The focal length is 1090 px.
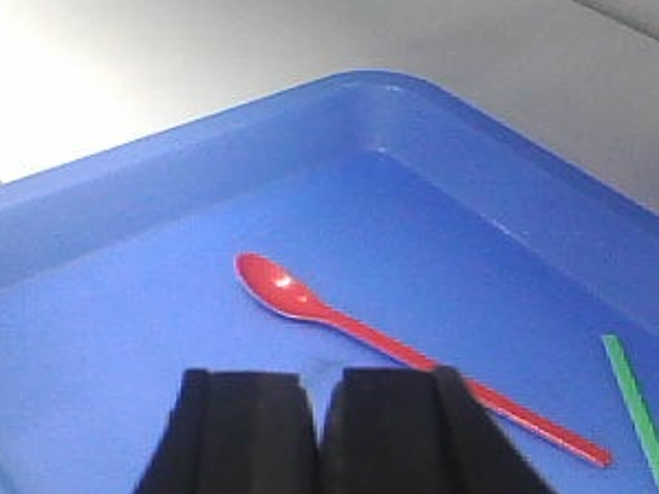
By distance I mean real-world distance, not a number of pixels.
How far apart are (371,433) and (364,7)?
21.38 inches

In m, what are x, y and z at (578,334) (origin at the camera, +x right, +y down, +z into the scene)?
(0.090, 0.031, 0.400)

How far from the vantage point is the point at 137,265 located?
40.9 centimetres

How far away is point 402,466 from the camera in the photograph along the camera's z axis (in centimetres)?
10.1

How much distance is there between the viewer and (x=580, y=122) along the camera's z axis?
1.754ft

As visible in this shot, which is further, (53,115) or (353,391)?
(53,115)

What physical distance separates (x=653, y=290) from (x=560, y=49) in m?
0.23

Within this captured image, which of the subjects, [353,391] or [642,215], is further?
[642,215]

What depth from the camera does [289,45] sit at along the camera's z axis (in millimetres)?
580

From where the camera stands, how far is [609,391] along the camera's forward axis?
379 millimetres

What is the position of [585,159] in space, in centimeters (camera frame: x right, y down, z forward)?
(11.8, -4.0, 50.5)

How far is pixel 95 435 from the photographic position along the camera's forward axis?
0.34m

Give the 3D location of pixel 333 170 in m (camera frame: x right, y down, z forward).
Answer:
(0.002, -0.033, 0.469)

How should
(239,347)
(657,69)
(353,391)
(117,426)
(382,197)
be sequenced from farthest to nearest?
(657,69) → (382,197) → (239,347) → (117,426) → (353,391)

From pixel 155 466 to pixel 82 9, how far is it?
0.53 meters

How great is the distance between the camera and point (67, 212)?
1.307 ft

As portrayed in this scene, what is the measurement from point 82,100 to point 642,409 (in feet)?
0.96

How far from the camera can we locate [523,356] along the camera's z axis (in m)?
0.39

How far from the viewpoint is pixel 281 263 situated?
0.42 m

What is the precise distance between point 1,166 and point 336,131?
14.5 cm

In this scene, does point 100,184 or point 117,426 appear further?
point 100,184

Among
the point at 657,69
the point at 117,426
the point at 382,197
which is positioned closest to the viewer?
the point at 117,426

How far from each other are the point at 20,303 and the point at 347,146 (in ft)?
0.52
